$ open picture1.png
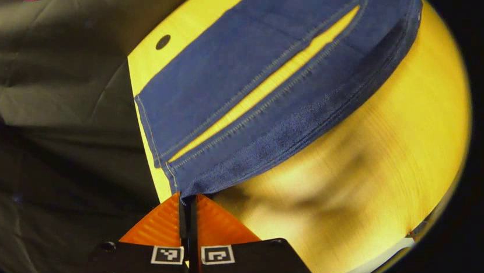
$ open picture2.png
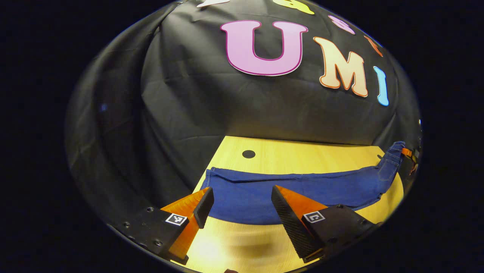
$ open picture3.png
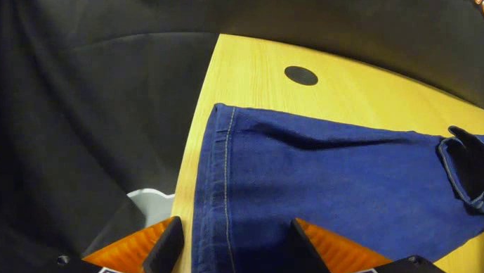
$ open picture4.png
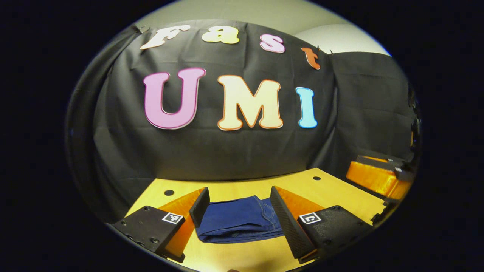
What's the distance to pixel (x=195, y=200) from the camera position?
around 8.0 centimeters
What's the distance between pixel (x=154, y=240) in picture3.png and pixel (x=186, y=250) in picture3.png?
around 3.4 centimeters
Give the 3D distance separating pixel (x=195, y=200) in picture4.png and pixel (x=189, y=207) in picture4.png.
around 1.4 centimeters
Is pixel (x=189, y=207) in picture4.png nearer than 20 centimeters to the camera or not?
yes
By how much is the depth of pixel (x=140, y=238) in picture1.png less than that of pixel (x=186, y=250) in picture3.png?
5.5 centimeters
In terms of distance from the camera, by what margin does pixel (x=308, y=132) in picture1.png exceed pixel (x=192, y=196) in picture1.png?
around 2.7 centimeters
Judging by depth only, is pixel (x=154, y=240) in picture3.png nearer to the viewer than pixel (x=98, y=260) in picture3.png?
no
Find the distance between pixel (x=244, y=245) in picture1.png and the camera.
around 7.6 centimeters
